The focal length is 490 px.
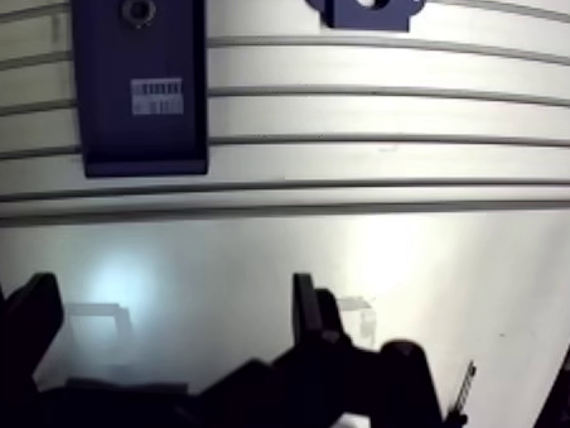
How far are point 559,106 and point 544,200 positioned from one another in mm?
119

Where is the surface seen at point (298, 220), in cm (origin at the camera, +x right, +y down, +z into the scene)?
(1.4, 0.7, 51.5)

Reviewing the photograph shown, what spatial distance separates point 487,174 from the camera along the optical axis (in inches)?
20.55

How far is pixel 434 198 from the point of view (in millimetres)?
530

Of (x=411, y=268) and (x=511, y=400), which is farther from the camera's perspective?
(x=511, y=400)

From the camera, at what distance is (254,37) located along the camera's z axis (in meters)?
0.448

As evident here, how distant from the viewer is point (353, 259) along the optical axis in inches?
21.23

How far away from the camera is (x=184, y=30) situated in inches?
16.84

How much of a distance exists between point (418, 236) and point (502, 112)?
6.75 inches

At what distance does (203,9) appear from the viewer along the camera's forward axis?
0.405m

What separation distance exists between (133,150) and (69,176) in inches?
3.20

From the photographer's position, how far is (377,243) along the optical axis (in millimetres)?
534

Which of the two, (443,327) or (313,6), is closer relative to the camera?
(313,6)

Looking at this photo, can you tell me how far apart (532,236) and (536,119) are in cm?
14.7

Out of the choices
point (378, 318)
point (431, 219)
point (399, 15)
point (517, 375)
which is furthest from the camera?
point (517, 375)

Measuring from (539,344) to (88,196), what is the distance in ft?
2.095

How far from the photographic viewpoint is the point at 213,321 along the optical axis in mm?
561

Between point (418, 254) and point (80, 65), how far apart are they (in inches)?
16.42

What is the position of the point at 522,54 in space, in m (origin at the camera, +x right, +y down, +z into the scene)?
(0.266, -0.178, 0.472)

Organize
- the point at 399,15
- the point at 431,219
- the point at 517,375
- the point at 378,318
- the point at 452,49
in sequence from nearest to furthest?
the point at 399,15
the point at 452,49
the point at 431,219
the point at 378,318
the point at 517,375

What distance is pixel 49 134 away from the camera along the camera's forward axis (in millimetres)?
461

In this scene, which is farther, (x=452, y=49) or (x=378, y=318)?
(x=378, y=318)

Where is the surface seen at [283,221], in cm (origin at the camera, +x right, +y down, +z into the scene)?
(-0.2, 0.8, 51.5)
